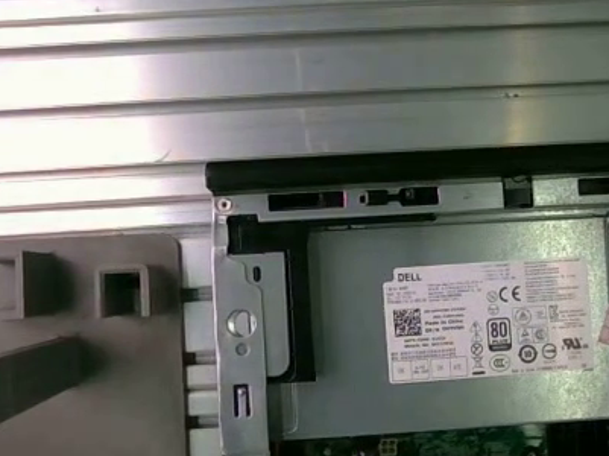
Operator: In terms of distance to the camera, which is greater: the surface at 258,9 or the surface at 233,430?
Robot: the surface at 258,9
Operator: Need depth of the surface at 119,107 from the camera.
Robot: 0.384 m
Operator: Along the viewing direction, how far away is the surface at 269,327?
Robot: 0.207 m
Operator: Tell me if the surface at 357,44 is beyond 0.2 m from the camera.
Robot: yes
Operator: How far is it from the surface at 208,286 over to the surface at 119,107?
Robot: 0.127 m
Operator: I'd like the distance from the camera to the surface at 208,286.
Robot: 0.376 m
Operator: How far away from the viewer does the surface at 181,195 sit?
Robot: 0.381 m
